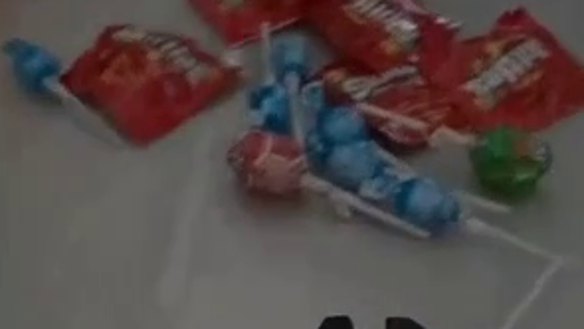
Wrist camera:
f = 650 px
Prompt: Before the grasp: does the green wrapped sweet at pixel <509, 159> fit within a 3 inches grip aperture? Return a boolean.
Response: true

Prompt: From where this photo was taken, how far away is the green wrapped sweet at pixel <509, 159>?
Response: 26 centimetres

